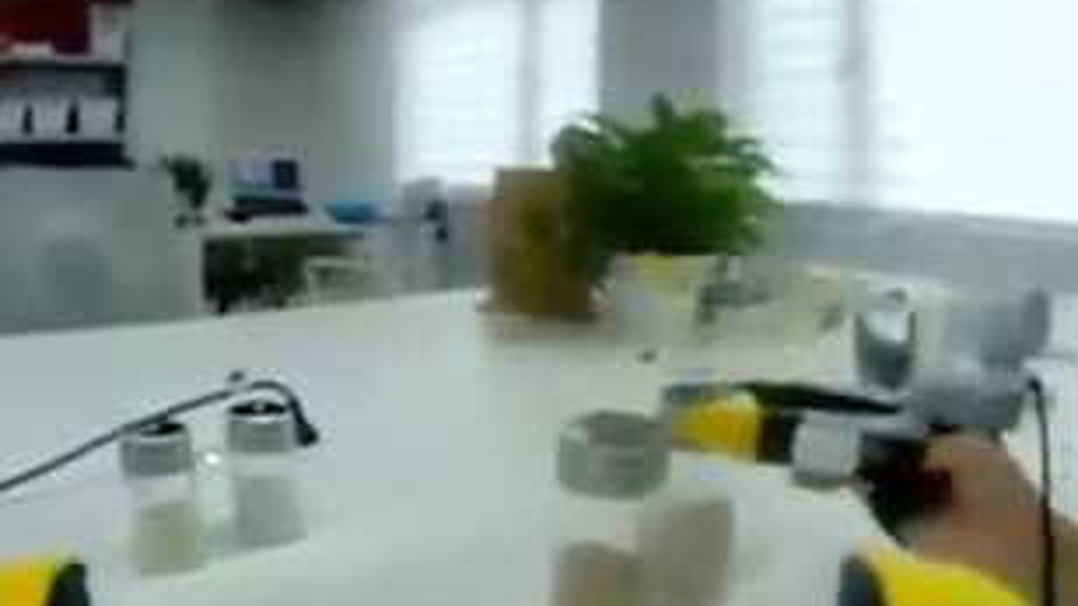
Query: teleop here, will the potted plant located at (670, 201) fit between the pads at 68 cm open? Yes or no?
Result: Yes
